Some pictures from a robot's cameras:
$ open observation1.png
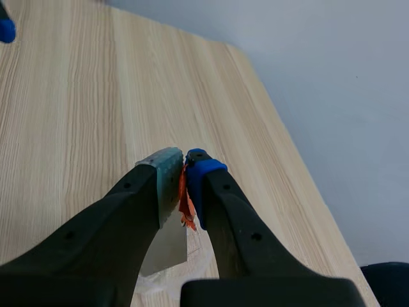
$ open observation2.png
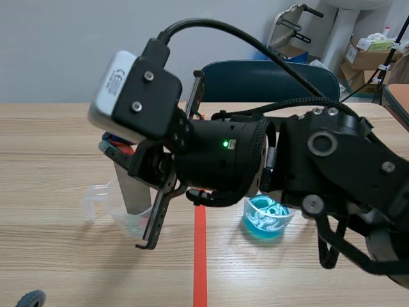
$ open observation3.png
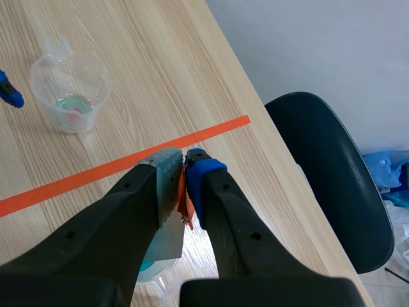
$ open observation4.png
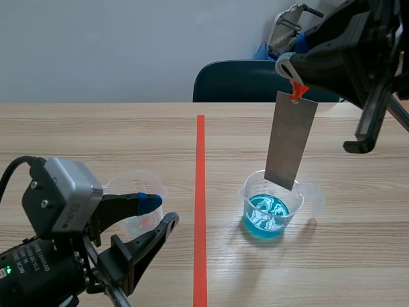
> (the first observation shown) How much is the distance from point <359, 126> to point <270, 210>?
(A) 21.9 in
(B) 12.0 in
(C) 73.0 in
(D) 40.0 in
A
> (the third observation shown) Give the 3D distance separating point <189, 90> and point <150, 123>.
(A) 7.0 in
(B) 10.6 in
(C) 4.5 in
C
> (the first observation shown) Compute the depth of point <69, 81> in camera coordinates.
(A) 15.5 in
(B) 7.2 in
A
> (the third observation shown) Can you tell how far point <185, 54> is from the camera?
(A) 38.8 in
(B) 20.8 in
B
